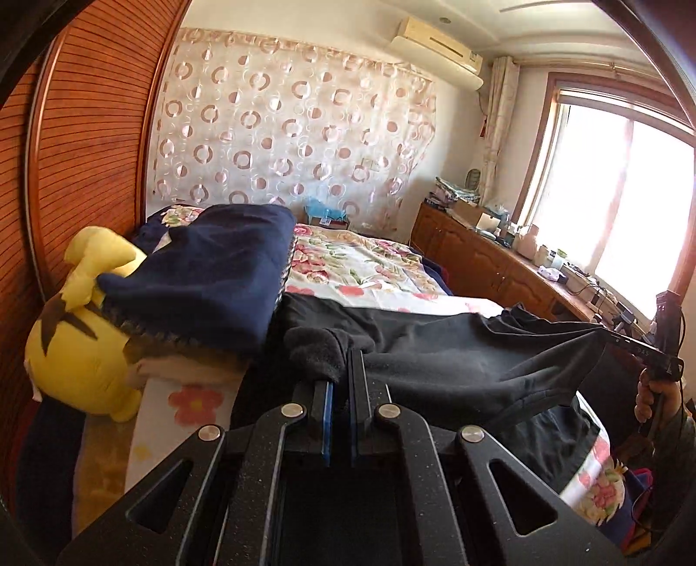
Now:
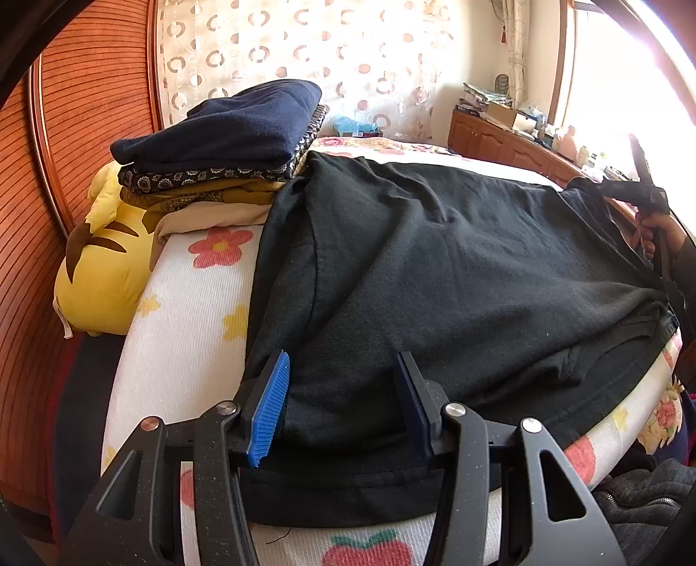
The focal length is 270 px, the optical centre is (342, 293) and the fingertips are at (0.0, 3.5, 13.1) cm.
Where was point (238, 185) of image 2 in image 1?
[214, 353]
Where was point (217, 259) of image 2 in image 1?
[196, 419]
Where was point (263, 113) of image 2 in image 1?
[239, 299]
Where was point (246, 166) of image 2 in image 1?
[223, 349]
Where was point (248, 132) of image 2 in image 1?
[226, 323]
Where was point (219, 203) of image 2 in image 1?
[195, 362]
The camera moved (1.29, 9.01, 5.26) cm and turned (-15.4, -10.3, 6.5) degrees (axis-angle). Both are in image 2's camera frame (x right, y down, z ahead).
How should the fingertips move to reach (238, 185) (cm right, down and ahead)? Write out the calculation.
Same point in image 1: (214, 353)
Lens distortion: too large to triangulate
Depth by eye ≈ 20.0 cm
Right of the camera ≈ -8.6 cm
Down from the camera ≈ -9.0 cm
Offset = (right, down, depth) − fingertips = (-8.6, -9.0, 20.0) − (0.0, 3.5, 13.1) = (-8.6, -12.5, 6.9) cm
Between the fingers? no
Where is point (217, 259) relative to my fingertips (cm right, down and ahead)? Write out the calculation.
Same point in image 1: (196, 419)
Lens distortion: too large to triangulate
Depth by eye ≈ 18.5 cm
Right of the camera ≈ -9.3 cm
Down from the camera ≈ -2.5 cm
Offset = (right, down, depth) − fingertips = (-9.3, -2.5, 18.5) − (0.0, 3.5, 13.1) = (-9.3, -6.0, 5.4) cm
Between the fingers? no
